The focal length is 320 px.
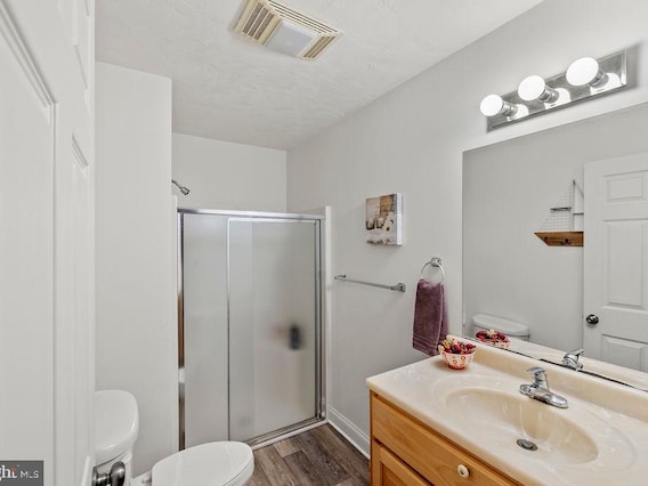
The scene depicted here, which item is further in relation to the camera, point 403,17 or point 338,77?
point 338,77

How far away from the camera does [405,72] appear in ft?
5.62

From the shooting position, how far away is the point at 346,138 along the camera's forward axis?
7.55 ft

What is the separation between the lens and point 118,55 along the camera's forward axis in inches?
62.3

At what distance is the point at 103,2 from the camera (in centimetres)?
124

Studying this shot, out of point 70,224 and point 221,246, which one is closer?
point 70,224

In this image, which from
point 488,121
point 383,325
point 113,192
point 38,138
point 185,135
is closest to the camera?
point 38,138

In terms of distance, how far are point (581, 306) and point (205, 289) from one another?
192 centimetres

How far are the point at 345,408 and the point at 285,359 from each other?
1.81ft

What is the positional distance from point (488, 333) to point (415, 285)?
0.43 m

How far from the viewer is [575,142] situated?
1139 millimetres

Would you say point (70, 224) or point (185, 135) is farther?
point (185, 135)

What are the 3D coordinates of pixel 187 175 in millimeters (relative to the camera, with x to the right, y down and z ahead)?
(-1131, -564, 2705)

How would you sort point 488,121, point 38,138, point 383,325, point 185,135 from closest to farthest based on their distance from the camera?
point 38,138
point 488,121
point 383,325
point 185,135

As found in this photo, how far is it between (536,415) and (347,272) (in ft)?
4.65

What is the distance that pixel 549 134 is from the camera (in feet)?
3.97

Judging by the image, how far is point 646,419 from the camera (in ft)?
3.11

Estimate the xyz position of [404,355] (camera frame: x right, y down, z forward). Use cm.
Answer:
(46, 64, 181)

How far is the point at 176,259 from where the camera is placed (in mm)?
1932

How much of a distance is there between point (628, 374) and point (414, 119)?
1.40 m

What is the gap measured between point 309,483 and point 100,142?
215 centimetres

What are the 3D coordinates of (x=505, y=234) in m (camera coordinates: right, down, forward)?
(0.77, -0.04, 1.36)

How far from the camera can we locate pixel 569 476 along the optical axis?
73cm
